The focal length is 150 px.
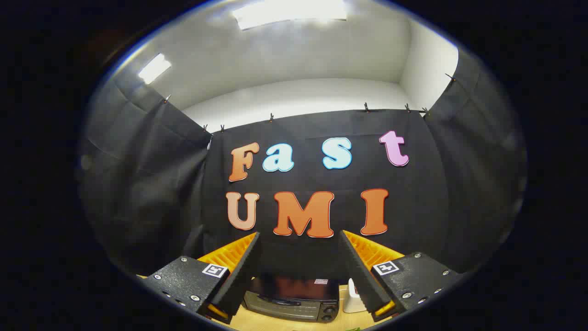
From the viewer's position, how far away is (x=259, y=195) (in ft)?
2.996

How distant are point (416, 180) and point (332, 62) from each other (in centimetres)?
217.1

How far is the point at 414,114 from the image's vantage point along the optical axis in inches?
34.22

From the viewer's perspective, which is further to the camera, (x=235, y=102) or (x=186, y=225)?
(x=235, y=102)

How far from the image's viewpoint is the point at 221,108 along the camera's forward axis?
6.766ft

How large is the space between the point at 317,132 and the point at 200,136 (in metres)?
1.069

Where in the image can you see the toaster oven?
[291, 301]

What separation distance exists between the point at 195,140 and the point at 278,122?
77.4cm

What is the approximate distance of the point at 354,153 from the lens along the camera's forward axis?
869 mm

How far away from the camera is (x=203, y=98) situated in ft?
6.769

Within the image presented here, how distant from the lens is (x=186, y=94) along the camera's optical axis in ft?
5.975

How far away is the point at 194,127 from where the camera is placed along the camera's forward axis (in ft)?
3.539

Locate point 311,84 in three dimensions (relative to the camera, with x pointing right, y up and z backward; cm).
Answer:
(19.4, 152.3, -192.7)

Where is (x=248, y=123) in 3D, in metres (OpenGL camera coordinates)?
(-0.459, 0.496, -1.248)

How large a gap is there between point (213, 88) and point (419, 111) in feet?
9.557

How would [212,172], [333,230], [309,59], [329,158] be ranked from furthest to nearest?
[309,59] > [212,172] > [329,158] > [333,230]

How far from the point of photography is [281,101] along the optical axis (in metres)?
1.847

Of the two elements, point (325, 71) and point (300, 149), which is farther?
point (325, 71)
